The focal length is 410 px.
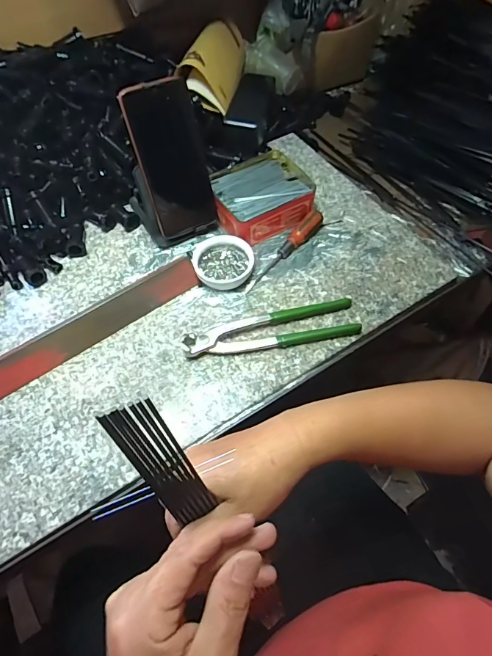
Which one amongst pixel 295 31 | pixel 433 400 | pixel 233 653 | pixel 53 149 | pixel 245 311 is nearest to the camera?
pixel 233 653

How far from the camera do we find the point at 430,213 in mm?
607

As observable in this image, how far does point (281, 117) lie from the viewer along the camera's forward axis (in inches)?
27.53

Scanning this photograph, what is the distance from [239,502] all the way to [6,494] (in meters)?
0.247

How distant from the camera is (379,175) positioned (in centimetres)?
66.7

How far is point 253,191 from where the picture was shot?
21.99 inches

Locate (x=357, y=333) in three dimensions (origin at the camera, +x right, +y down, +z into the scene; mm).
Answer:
(128, 6, 478)

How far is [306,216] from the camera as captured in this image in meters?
0.550

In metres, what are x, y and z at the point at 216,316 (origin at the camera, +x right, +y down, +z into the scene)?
(-0.035, -0.014, 0.494)

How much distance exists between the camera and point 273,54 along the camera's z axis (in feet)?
2.403

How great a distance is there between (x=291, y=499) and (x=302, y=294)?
0.262m

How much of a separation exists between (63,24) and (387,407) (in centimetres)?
69.4

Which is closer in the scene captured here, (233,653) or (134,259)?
(233,653)

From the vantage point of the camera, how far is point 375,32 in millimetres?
768

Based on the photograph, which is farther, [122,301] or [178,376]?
[122,301]

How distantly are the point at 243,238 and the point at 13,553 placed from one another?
40.8 centimetres

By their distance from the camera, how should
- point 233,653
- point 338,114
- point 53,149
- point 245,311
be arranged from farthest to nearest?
point 338,114, point 53,149, point 245,311, point 233,653

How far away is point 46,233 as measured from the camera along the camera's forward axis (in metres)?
0.533

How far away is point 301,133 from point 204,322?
0.407 m

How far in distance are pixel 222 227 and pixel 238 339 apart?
0.579 feet

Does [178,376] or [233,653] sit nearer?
[233,653]

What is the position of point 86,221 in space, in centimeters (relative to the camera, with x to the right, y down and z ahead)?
(-22.3, -14.9, 57.9)

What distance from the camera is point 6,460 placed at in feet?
1.335
